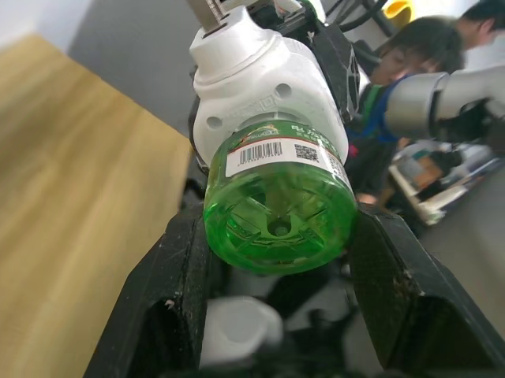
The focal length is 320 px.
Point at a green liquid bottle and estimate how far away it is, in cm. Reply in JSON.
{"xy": [279, 213], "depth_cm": 8.4}
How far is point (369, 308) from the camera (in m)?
0.077
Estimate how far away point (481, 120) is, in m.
0.262
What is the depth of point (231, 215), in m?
0.084
